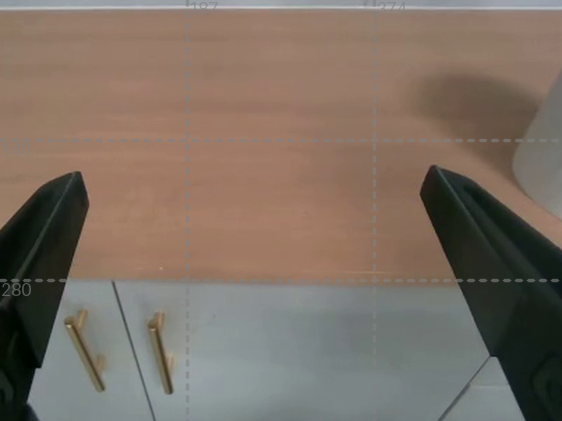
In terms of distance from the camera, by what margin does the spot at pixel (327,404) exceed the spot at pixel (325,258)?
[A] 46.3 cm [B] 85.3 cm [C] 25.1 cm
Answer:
C
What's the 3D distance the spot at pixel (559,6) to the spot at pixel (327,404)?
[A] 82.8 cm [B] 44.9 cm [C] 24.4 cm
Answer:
A
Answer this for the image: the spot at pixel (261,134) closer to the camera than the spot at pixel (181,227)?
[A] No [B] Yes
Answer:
A
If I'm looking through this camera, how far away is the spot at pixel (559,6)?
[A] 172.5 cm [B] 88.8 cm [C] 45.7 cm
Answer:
B
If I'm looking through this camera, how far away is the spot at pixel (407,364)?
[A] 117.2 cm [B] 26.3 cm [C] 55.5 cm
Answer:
C
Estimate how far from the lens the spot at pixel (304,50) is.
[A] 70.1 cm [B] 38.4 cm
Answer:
A
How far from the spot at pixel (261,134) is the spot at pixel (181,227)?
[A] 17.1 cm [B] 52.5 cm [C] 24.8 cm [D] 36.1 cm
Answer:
A
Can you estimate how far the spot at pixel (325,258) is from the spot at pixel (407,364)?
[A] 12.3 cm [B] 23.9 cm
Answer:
B
